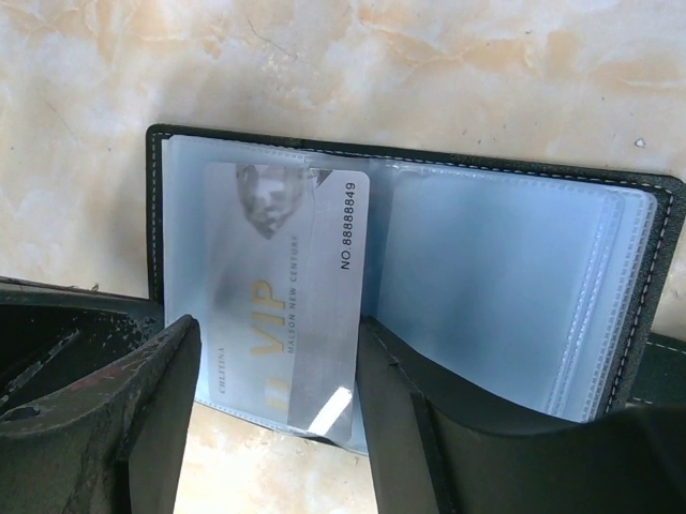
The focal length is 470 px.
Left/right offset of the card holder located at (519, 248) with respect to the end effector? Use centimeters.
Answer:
right 6.4 centimeters
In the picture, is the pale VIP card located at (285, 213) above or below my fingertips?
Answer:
above
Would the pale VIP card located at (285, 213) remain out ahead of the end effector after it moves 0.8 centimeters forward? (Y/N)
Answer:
Y
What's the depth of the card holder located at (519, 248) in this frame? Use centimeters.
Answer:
12.1 centimeters
